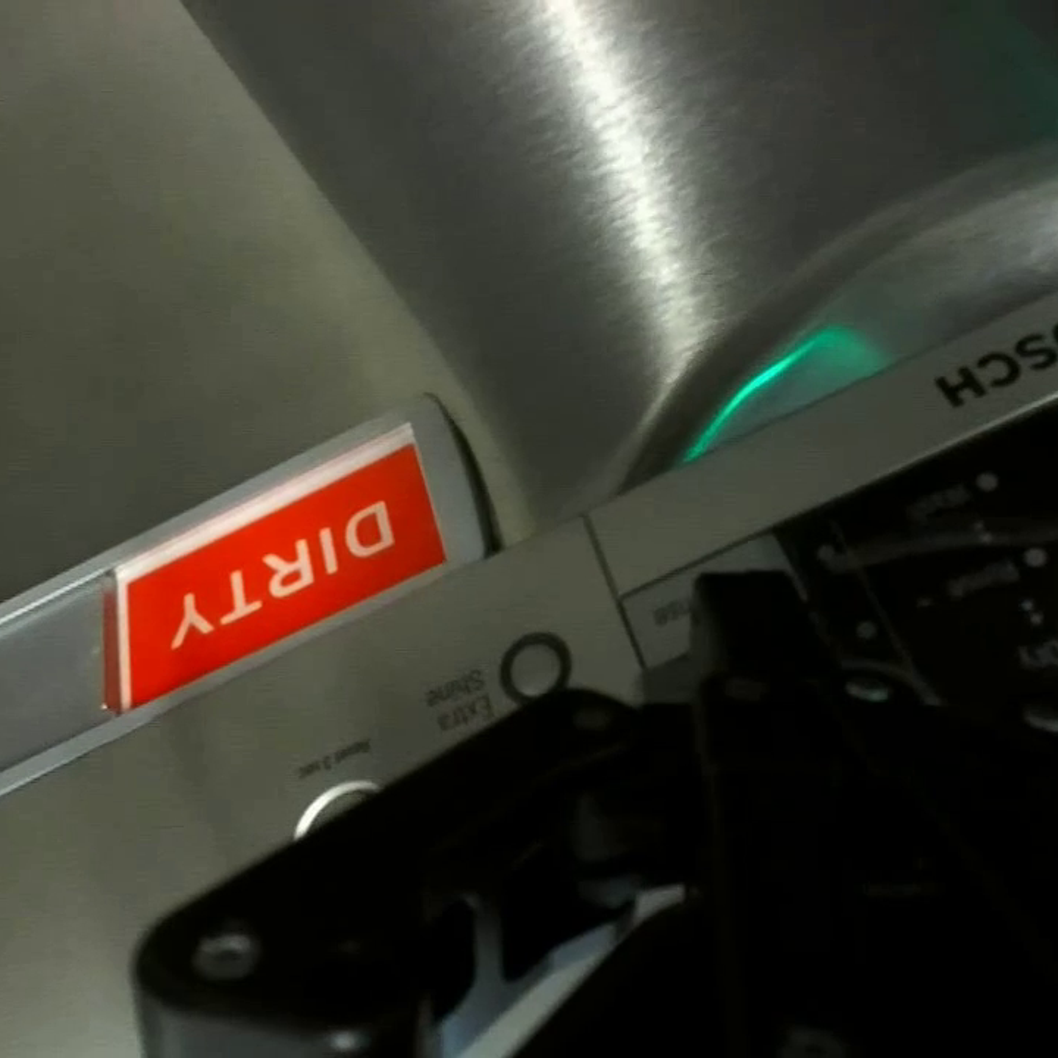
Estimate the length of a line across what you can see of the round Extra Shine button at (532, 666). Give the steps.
Actual size ≈ 1.3 cm
Endpoints: (499, 677), (569, 654)
Size in pixels = √((569 - 499)² + (677 - 654)²) = 74 px
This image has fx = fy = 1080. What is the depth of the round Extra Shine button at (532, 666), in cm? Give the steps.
Depth = focal length × actual size / size in pixels = 1080 × 1.3 / 74 = 19.0 cm
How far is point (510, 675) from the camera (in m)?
0.189
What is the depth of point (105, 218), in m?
0.353
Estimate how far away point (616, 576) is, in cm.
19.2
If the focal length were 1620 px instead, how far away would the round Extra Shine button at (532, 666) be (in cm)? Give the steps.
Depth = focal length × actual size / size in pixels = 1620 × 1.3 / 74 = 28.5 cm
